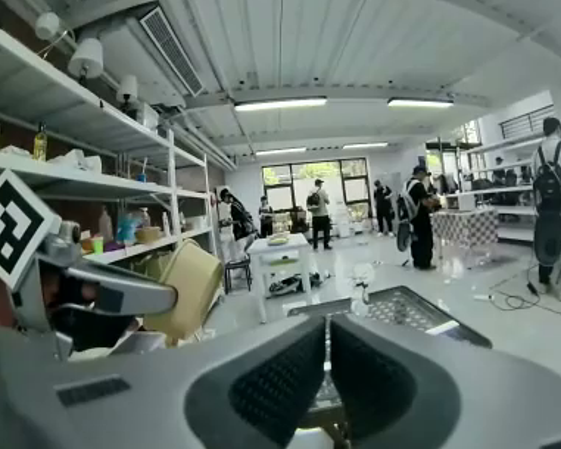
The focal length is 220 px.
**closer to camera: point x=305, y=224 or the table @ x=402, y=305?**
the table @ x=402, y=305

**Estimate depth: point x=242, y=30.**
175 centimeters

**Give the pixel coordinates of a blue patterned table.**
There isn't a blue patterned table in this view.

**From where this photo was taken, how far away is point x=385, y=59?**
217 centimeters

